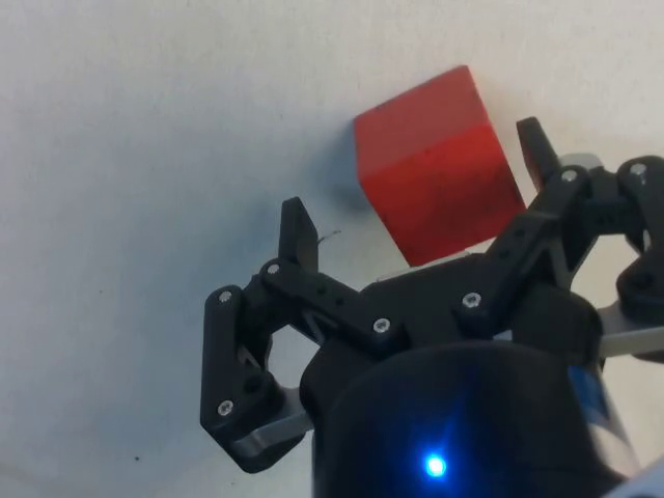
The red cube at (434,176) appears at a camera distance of 22.4 centimetres.
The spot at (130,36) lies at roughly 24.6 centimetres from the camera.
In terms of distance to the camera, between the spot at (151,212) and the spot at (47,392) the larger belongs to the spot at (47,392).
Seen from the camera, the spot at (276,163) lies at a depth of 28.0 centimetres.
